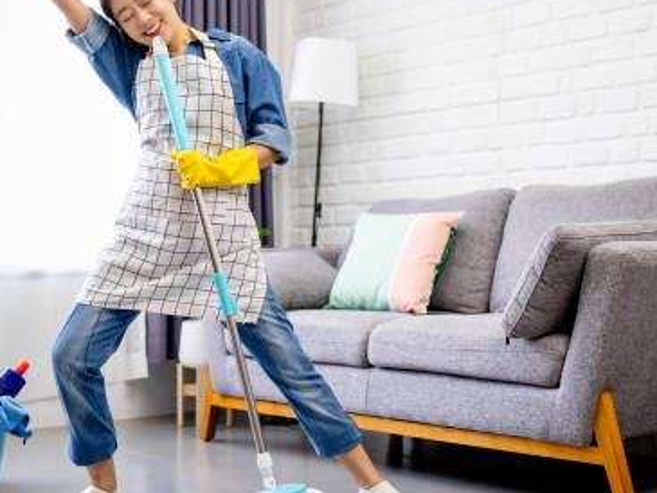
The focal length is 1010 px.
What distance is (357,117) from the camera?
13.8 ft

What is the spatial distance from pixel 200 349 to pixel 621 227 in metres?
1.82

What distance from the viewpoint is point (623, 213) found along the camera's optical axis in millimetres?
2930

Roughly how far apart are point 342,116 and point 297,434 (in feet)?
4.56

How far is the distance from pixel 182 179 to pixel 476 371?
3.07 ft

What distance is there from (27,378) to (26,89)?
3.53 ft

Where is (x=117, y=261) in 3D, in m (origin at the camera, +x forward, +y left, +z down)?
(2.27, 0.47, 0.03)

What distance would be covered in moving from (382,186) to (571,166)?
938mm

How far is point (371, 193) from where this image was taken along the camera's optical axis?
4156 millimetres

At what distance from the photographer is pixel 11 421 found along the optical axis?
269cm

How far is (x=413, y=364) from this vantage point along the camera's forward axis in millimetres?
2792

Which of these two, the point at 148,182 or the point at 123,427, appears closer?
the point at 148,182

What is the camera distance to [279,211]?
4.57 metres

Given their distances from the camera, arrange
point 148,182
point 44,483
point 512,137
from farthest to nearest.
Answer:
point 512,137, point 44,483, point 148,182

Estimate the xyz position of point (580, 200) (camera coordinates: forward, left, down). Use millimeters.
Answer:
(3057, -770, -140)

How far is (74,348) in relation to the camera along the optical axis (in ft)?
7.36

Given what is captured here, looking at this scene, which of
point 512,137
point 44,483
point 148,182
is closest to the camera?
point 148,182

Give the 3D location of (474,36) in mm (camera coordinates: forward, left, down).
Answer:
(3725, -546, -785)

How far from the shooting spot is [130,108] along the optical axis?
94.4 inches

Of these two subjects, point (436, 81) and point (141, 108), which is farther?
point (436, 81)

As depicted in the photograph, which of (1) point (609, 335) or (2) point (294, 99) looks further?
(2) point (294, 99)

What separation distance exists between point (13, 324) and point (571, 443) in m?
2.19

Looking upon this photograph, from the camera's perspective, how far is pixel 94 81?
393cm
